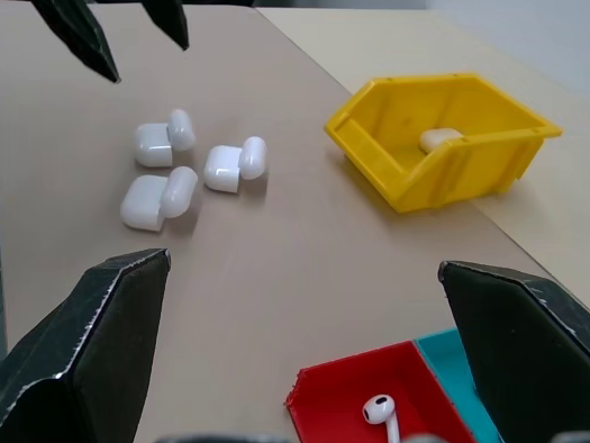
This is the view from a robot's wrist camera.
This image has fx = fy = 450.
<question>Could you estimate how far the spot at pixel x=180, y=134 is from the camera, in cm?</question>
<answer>The depth is 36.6 cm.</answer>
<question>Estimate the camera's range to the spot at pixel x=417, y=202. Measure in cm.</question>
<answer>Close to 36.5 cm.</answer>
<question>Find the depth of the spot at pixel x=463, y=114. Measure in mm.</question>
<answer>Close to 465 mm.</answer>
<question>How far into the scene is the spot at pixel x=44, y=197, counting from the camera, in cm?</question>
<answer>Looks like 31.5 cm.</answer>
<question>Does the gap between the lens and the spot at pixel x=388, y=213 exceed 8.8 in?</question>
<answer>Yes.</answer>
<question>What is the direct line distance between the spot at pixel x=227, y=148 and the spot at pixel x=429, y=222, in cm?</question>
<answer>They're about 17.9 cm apart.</answer>
